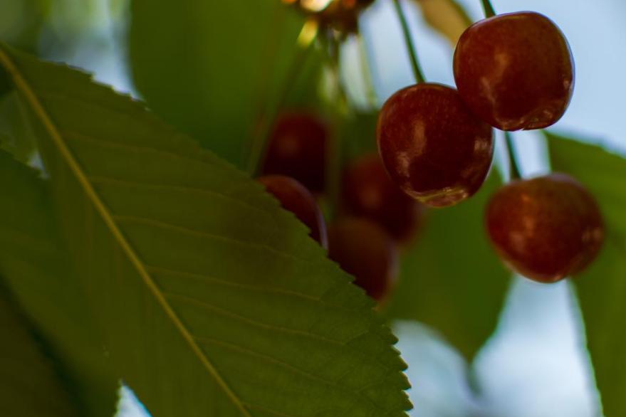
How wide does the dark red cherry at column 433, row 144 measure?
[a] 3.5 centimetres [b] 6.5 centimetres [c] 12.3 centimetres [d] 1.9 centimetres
d
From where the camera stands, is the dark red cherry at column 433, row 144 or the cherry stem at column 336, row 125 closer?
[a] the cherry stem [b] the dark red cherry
b
